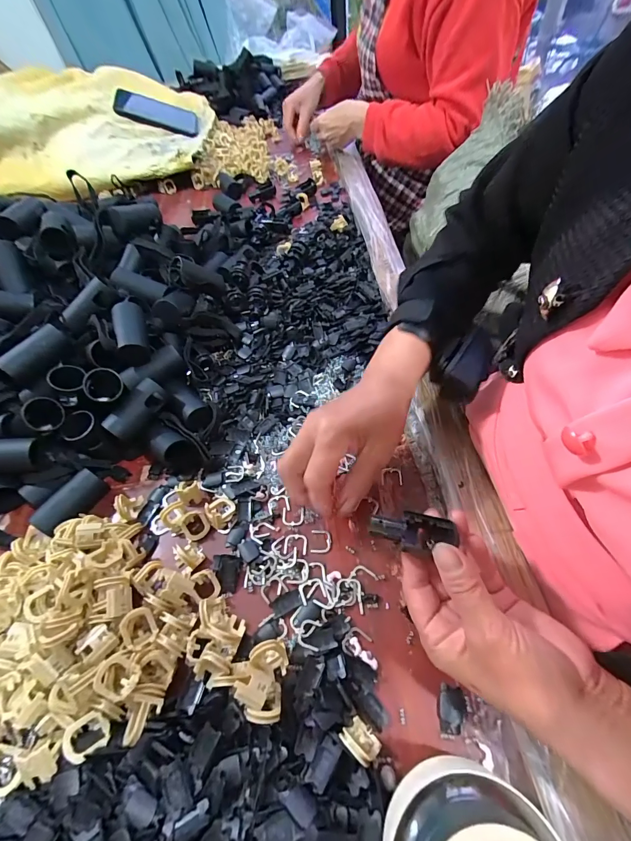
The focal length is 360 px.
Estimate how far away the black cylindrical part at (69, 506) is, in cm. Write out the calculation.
Endpoints: (39, 531), (100, 477)
Real size ≈ 7.5 cm
Apparent size = sqrt((100 - 39)^2 + (531 - 477)^2) = 81 px
Distance from the camera = focal length * real size / apparent size = 360 * 7.5 / 81 = 33.3 cm
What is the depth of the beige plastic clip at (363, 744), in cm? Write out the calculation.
Endpoints: (343, 726), (376, 759)
Real size ≈ 2.8 cm
Apparent size = sqrt((376 - 343)^2 + (759 - 726)^2) = 47 px
Distance from the camera = focal length * real size / apparent size = 360 * 2.8 / 47 = 21.4 cm
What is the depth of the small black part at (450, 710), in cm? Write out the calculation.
Endpoints: (450, 685), (450, 736)
Real size ≈ 3.3 cm
Apparent size = 736 - 685 = 51 px
Distance from the camera = focal length * real size / apparent size = 360 * 3.3 / 51 = 23.3 cm
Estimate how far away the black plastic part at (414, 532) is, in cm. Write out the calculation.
Endpoints: (369, 524), (460, 543)
Real size ≈ 5.9 cm
Apparent size = sqrt((460 - 369)^2 + (543 - 524)^2) = 93 px
Distance from the camera = focal length * real size / apparent size = 360 * 5.9 / 93 = 22.8 cm
